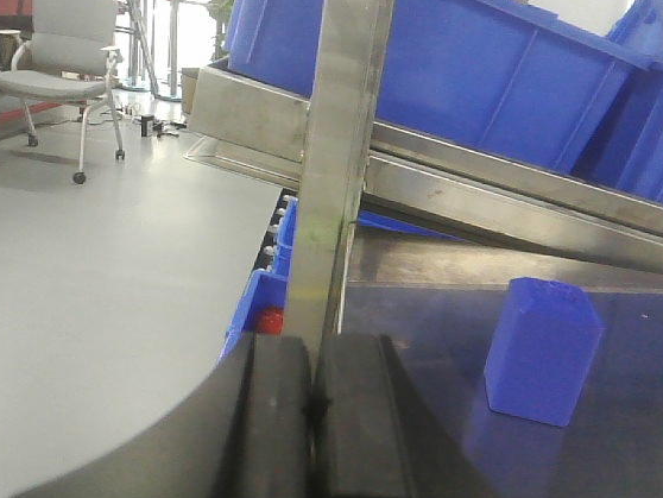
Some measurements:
Comparing the shelf post at (338,157) with the table at (645,484), the nearer to the camera is the table.
Between the surface at (525,147) and the surface at (339,84), the object deeper in the scene is the surface at (525,147).
As for the surface at (57,178) and the surface at (630,386), the farther away is the surface at (57,178).
From the shelf post at (338,157) to the surface at (339,84) it is seven centimetres.
Looking through the camera, the surface at (309,199) is about fifty-nine centimetres away.
Between the table at (645,484) and the surface at (50,58), the distance is three hundred thirteen centimetres.
